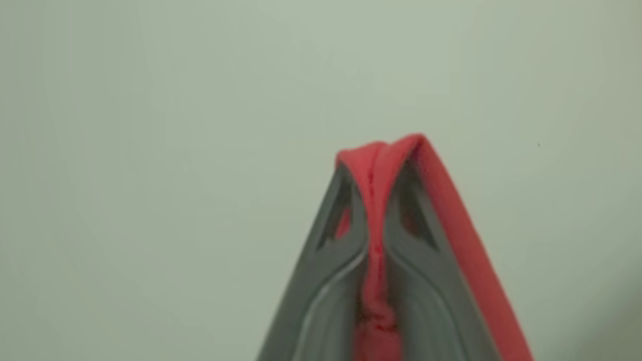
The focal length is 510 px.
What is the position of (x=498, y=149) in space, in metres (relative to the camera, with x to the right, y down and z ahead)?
(0.324, -0.055, 0.896)

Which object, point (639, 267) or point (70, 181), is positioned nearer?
point (70, 181)

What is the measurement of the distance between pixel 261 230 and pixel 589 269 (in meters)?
0.662

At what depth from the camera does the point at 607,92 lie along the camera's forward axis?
1014 mm

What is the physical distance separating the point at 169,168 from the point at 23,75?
20.1 centimetres

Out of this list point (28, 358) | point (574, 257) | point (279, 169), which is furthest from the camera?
point (574, 257)

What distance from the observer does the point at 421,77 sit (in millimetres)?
844

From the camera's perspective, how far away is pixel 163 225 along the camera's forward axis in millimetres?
695

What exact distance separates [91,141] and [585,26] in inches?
37.33

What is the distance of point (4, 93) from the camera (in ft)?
2.064

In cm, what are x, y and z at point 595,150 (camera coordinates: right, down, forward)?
(56.7, -5.9, 99.3)

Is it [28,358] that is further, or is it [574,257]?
[574,257]

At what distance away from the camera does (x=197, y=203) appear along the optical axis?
71.2 cm

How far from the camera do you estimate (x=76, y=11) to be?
66.2 cm

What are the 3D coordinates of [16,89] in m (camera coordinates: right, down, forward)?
(-0.359, -0.109, 0.634)

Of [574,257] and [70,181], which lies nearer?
[70,181]

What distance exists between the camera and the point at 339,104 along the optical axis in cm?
79.0

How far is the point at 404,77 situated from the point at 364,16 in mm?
119

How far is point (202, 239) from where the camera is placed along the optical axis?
2.345 ft

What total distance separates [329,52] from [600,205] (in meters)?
0.647

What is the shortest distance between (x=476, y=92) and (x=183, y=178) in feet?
1.697

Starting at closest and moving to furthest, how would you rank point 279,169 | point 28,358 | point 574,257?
point 28,358, point 279,169, point 574,257

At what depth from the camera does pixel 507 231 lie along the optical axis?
2.934 feet
